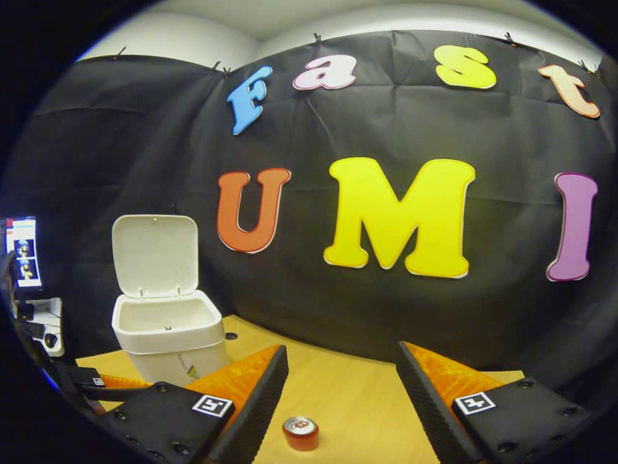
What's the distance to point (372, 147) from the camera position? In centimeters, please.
about 53.8 centimeters
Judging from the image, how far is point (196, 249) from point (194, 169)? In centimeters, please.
about 59.1 centimeters
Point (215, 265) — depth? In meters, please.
about 0.804 meters
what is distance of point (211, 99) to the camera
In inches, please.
about 35.5 inches
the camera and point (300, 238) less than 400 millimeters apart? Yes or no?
no
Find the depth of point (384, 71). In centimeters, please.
about 53.0 centimeters
